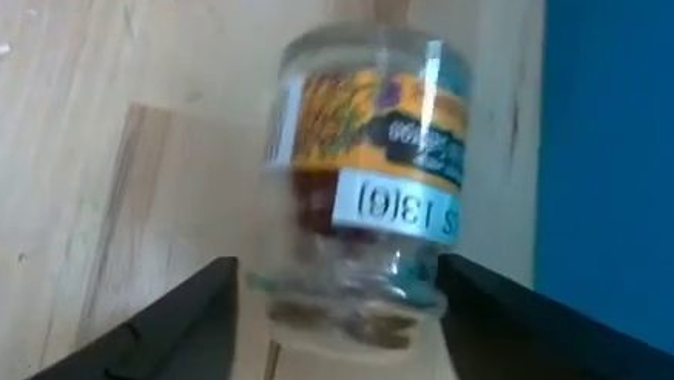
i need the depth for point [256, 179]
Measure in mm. 122 millimetres.
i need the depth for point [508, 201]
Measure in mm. 135 millimetres.
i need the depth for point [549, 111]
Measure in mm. 137 millimetres.
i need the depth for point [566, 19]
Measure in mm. 136 millimetres.
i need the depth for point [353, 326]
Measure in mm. 87 millimetres.
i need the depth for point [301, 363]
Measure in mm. 116 millimetres.
